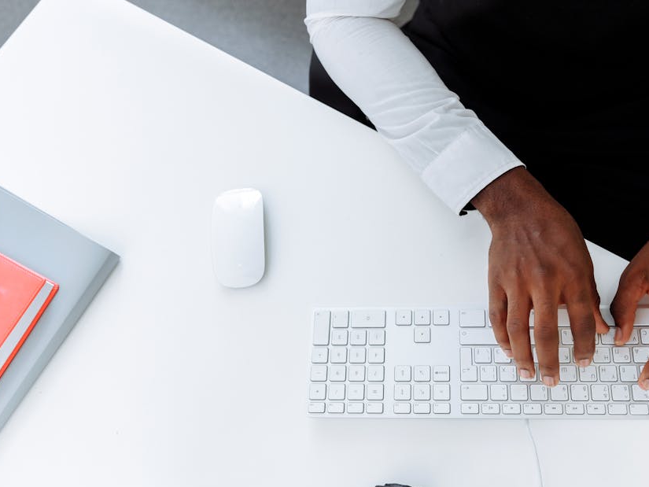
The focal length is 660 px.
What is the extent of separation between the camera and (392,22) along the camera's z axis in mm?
896

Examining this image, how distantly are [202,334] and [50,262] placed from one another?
20cm

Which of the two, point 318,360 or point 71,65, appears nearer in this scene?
point 318,360

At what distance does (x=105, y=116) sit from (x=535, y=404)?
64cm

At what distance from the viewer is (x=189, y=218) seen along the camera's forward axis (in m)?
0.83

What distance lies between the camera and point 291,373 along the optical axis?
2.44ft

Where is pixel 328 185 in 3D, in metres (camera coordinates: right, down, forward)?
(0.01, -0.07, 0.82)

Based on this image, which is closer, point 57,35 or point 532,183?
point 532,183

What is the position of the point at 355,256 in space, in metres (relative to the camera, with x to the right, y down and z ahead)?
(0.04, 0.02, 0.78)

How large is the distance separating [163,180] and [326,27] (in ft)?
0.94

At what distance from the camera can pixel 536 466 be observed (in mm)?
668

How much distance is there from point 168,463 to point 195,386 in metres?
0.09

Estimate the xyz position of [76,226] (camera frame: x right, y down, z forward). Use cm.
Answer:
(-30, -2, 85)

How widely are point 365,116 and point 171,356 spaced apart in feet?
1.44

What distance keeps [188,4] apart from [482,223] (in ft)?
4.38

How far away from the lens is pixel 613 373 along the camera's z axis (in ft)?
2.22

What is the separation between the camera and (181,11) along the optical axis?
1821mm

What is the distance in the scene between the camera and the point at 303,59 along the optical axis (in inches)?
68.7

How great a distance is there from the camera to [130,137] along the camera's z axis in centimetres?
88

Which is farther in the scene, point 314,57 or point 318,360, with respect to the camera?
point 314,57

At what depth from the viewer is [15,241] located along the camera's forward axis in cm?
82
